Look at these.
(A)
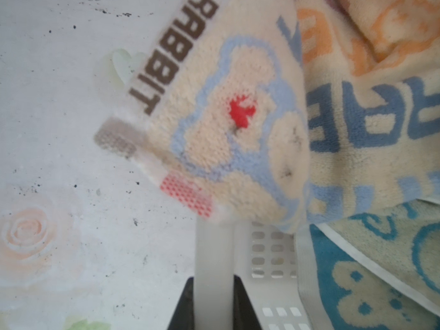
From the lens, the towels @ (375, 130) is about 0.135 metres away.
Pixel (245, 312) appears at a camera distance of 0.065 metres.
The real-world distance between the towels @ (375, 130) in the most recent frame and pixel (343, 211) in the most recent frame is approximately 0.051 metres.
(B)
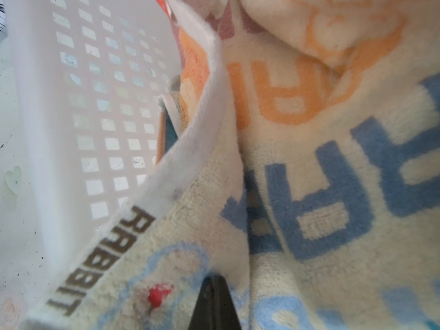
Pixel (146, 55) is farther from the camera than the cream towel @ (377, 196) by 0.072 metres.
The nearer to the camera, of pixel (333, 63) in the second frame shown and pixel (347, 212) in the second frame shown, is pixel (347, 212) in the second frame shown.
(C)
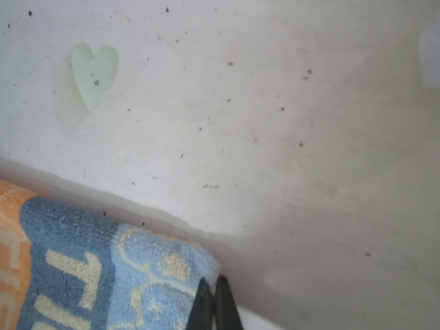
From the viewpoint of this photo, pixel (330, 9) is 0.078 metres away.
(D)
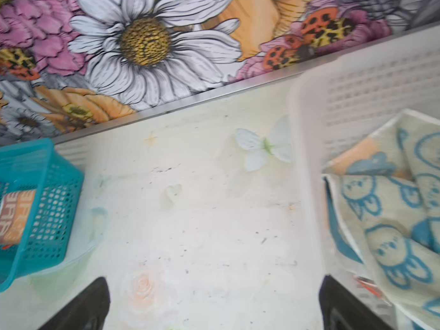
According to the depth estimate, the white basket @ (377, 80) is 0.261 metres from the camera.
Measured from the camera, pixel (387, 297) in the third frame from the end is 0.080 metres away.
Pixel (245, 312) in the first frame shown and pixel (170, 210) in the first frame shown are 0.128 metres apart.
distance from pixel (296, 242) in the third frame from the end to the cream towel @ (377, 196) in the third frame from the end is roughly 0.035 metres
